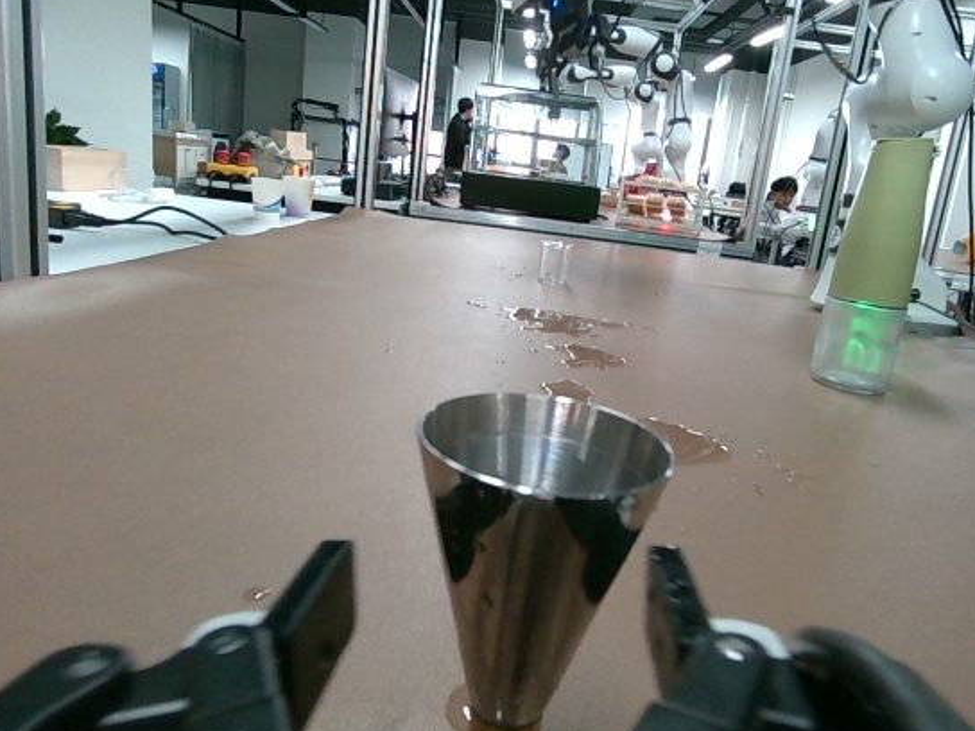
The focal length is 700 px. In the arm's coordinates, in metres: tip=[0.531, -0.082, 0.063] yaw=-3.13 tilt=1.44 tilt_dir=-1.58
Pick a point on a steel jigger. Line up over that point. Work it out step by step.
Steel jigger: at (540, 568)
Spot straight below the gripper: (499, 594)
Gap right in the picture: about 0.008 m
Gap up in the picture: about -0.026 m (measured parallel to the ground, though from here the point appears above the landing spot)
Picture right, in the arm's axes = (cos(yaw), sin(yaw)) = (cos(-3.13), sin(-3.13)) = (-1.000, -0.012)
Picture up, in the arm's axes = (-sin(yaw), cos(yaw)) = (0.012, -1.000)
Move = gap right * picture right + gap up * picture up = 0.008 * (-1.000, -0.012) + (-0.026) * (0.012, -1.000) = (-0.008, 0.026) m
Target = tip + move = (0.531, -0.082) + (-0.008, 0.026) = (0.523, -0.056) m
Distance to move = sqrt((-0.008)^2 + 0.026^2) = 0.027 m
Already lined up (within 0.02 m)? 0.027 >= 0.02, so no
